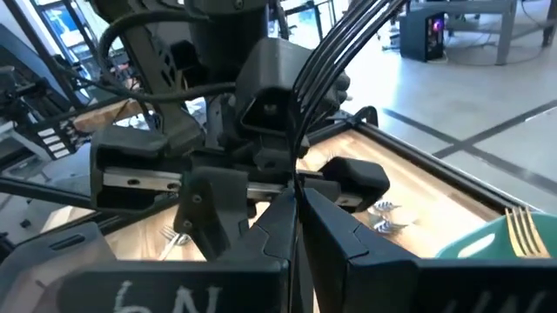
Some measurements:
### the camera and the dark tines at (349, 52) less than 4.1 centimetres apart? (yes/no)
no

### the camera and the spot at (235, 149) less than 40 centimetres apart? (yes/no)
yes

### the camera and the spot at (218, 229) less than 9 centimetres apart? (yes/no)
no

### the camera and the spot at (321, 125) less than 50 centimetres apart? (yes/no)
no

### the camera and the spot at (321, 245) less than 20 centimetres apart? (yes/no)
yes

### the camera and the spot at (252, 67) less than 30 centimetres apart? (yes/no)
yes

